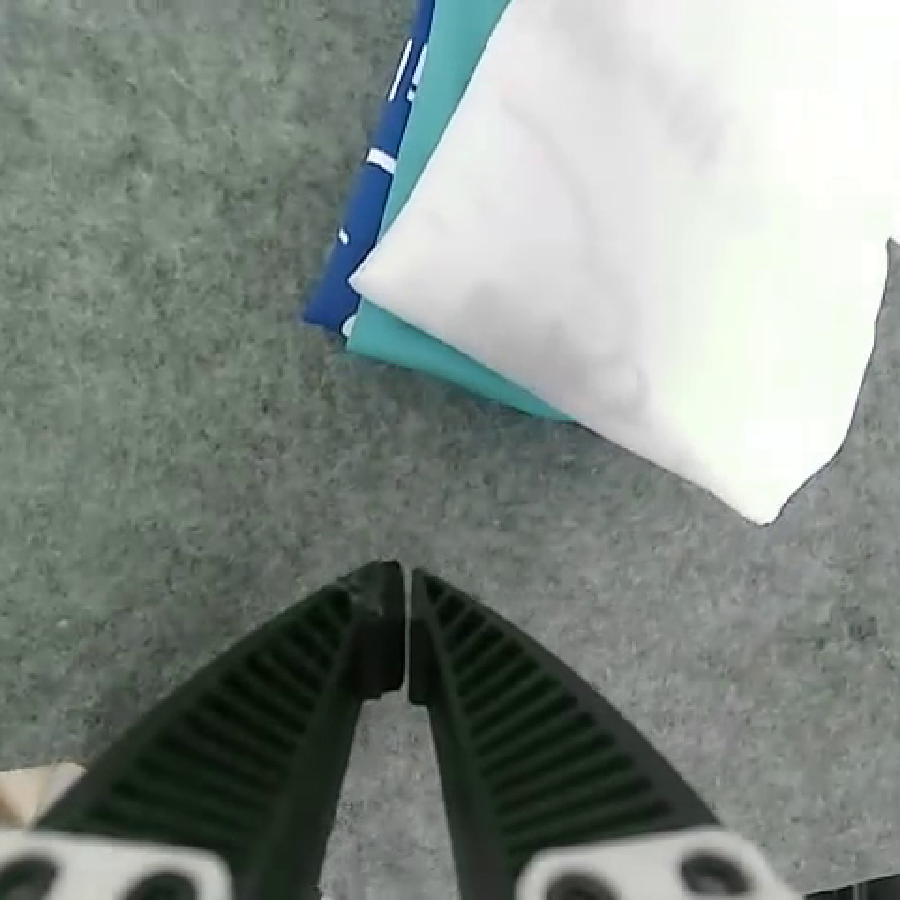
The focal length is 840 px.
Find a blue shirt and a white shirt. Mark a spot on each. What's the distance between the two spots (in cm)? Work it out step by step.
Blue shirt: pixel (377, 207), depth ≈ 24.8 cm
White shirt: pixel (689, 225), depth ≈ 23.4 cm
Difference in the image plane ≈ 8.8 cm
Depth difference = 24.8 − 23.4 = 1.4 cm
Distance = √(difference in the image plane² + depth difference²) = √(8.8² + 1.4²) = 8.9 cm
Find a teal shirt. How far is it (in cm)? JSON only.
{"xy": [443, 353], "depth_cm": 24.3}
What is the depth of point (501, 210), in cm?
22.9
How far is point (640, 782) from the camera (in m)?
0.088
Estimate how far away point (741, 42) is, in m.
0.232
